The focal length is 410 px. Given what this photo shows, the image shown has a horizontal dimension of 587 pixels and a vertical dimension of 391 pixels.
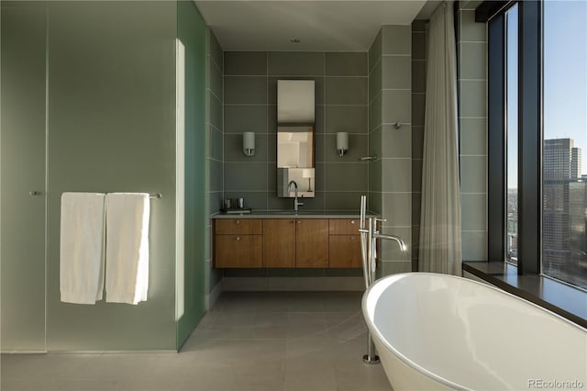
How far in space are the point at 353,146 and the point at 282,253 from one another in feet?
4.63

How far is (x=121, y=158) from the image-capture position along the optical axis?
274 centimetres

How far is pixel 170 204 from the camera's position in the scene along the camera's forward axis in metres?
2.76

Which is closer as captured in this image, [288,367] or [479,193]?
[288,367]

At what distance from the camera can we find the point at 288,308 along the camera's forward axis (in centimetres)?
376

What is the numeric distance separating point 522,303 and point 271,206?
9.27ft

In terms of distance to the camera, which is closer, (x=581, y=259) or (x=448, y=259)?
(x=581, y=259)

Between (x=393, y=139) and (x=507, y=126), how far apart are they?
0.93 meters

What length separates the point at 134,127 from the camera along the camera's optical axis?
2744 mm

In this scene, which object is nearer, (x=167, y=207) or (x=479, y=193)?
(x=167, y=207)

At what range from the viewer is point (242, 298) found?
13.5ft

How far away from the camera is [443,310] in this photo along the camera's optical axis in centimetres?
236

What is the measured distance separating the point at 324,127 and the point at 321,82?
481 mm

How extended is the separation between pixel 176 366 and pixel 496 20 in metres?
3.60

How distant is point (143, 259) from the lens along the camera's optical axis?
2.66 metres

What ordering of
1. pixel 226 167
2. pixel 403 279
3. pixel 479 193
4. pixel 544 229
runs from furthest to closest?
1. pixel 226 167
2. pixel 479 193
3. pixel 544 229
4. pixel 403 279

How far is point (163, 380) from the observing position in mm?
2371

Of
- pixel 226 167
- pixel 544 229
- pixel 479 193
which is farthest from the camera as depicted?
pixel 226 167

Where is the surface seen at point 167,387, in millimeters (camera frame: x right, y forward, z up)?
(-703, 2291, -1071)

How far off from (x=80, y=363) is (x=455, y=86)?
341cm

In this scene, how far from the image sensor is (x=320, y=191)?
4430 millimetres

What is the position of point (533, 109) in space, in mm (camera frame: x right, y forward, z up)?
(1722, 2951, 616)

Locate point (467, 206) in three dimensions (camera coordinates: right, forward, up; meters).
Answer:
(1.51, 3.56, -0.09)
